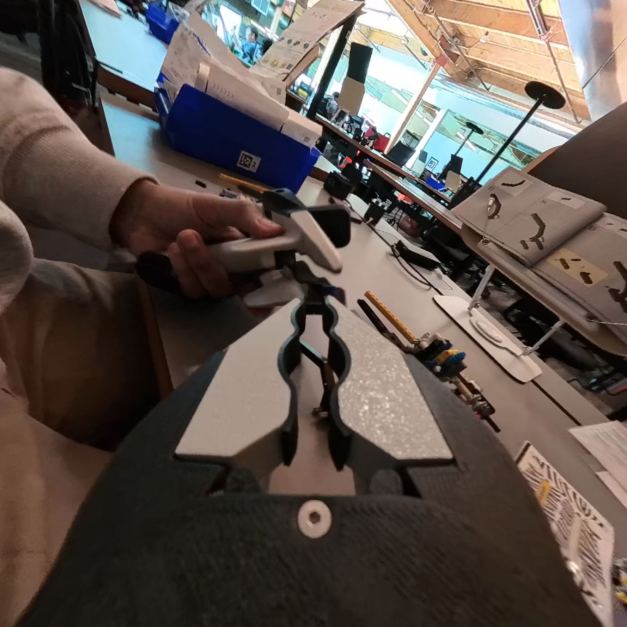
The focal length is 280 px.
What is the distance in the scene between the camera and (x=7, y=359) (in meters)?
0.195

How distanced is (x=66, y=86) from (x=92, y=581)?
0.907 m

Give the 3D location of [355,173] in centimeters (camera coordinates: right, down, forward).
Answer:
(12.9, -41.4, 85.6)

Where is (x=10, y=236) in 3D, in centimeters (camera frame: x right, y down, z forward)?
(-16.0, -4.1, 15.3)

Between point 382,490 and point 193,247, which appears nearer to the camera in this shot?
point 382,490

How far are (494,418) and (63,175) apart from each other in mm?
504

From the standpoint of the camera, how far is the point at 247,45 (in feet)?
14.623

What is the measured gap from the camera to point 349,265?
51.0 cm

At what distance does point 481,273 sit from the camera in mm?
3894

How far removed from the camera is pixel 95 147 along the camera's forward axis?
247 millimetres

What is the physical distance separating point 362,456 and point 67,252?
2.049 ft

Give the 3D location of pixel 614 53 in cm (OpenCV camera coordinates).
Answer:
(337.0, -290.4, 323.8)

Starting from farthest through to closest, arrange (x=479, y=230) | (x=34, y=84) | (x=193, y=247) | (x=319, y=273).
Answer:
(x=479, y=230) → (x=319, y=273) → (x=34, y=84) → (x=193, y=247)

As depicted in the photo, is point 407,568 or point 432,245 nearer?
point 407,568

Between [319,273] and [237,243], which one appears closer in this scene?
[237,243]

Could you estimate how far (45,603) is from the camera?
0.043 meters

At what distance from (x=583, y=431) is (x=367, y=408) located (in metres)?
0.587

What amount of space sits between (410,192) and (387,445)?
2.311m

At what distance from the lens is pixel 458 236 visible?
1.890 metres

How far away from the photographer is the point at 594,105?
3787 millimetres

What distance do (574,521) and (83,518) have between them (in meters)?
0.418

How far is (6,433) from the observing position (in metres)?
0.156

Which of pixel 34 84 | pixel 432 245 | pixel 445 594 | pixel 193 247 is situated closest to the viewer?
pixel 445 594
